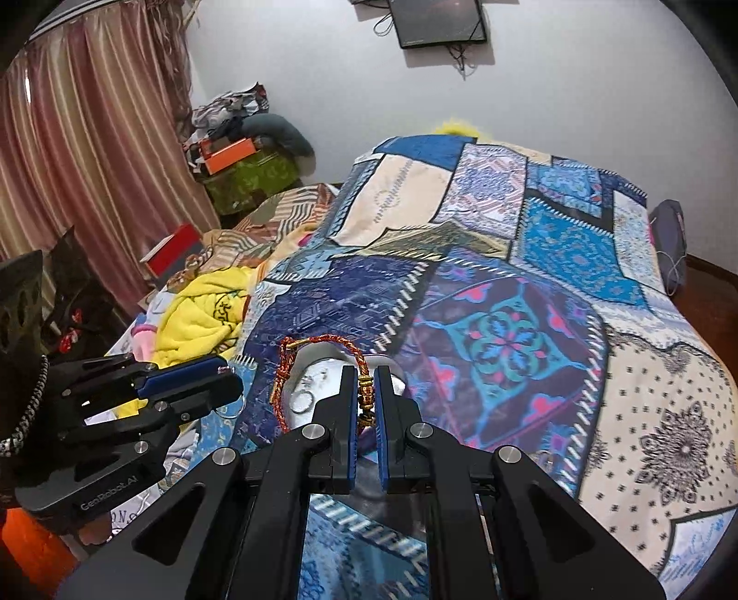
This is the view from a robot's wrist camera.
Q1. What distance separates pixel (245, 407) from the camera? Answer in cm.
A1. 27.8cm

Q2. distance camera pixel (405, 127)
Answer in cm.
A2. 123.9cm

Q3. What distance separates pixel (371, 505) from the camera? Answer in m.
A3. 0.167m

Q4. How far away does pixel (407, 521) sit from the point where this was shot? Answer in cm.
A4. 15.5cm

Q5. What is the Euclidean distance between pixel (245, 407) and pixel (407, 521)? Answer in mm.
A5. 203mm

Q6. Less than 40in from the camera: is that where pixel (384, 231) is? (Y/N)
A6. Y

